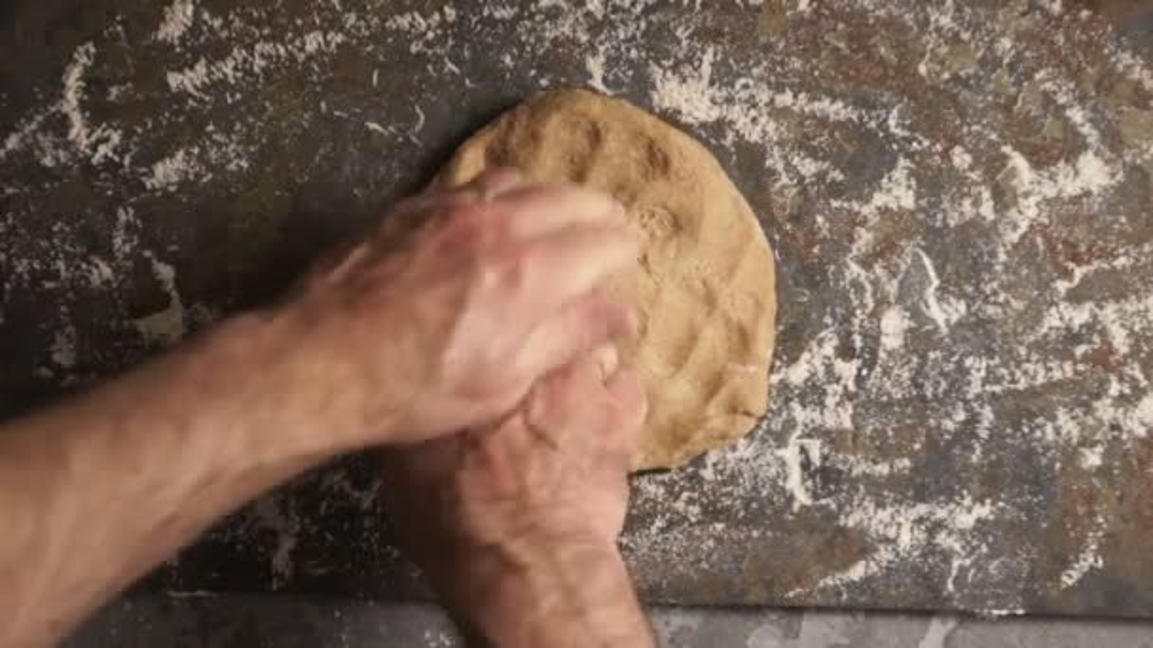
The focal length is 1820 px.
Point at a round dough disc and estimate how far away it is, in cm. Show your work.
Position in the image: (676, 260)
Endpoints: (562, 93), (751, 427)
Span in the image = sqrt((751 - 562)^2 + (427 - 93)^2) = 384 px
True span: about 22.0 cm
Depth = focal length * true span / span in the image = 1820 * 22.0 / 384 = 104.3 cm
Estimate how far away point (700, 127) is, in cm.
109.4
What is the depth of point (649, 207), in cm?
103.7
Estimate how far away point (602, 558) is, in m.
0.980
